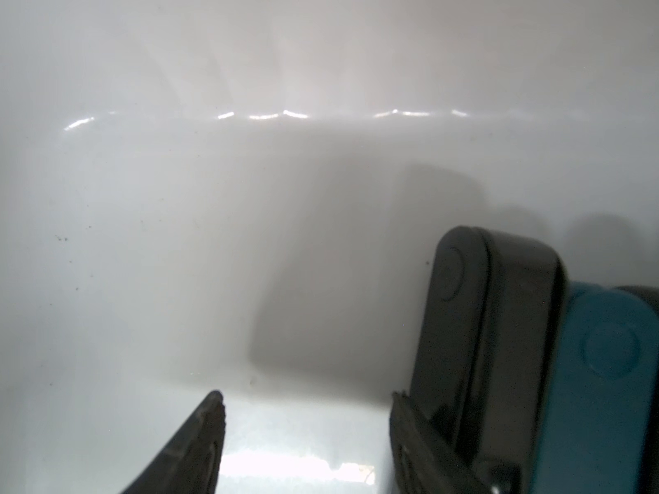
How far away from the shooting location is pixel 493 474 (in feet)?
0.26

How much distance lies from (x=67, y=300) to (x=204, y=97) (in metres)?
0.09

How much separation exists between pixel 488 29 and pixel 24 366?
0.20m

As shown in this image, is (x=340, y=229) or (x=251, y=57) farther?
(x=340, y=229)

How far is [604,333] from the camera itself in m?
0.08

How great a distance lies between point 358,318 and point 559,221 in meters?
0.08

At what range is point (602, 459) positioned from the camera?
8.3cm

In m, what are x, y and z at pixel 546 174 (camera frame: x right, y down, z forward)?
(0.079, -0.025, 0.107)

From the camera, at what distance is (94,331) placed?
0.348 ft

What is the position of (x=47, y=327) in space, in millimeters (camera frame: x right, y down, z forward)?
(-115, 31, 105)

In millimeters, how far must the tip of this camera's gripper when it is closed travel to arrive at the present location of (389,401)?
33

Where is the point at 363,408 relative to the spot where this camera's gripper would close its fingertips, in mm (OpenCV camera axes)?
(19, 8, 15)

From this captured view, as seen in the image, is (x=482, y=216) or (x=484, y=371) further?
(x=482, y=216)

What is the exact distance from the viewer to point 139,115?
99 mm

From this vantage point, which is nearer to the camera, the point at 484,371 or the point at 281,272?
the point at 484,371

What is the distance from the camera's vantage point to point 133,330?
107mm

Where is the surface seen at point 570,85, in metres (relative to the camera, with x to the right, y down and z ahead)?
(0.075, -0.047, 0.092)

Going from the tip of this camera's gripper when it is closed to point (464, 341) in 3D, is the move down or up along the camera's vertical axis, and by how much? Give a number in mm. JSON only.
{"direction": "up", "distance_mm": 26}

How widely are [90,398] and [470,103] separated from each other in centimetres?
17.8

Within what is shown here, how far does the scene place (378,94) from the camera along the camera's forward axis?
93 millimetres

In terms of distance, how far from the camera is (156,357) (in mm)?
108

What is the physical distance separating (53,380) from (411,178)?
16.3 centimetres

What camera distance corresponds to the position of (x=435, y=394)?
0.09 meters

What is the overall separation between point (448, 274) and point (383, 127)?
53 mm

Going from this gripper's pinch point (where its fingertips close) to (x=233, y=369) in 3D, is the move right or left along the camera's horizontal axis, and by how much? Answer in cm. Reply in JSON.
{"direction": "left", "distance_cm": 3.3}
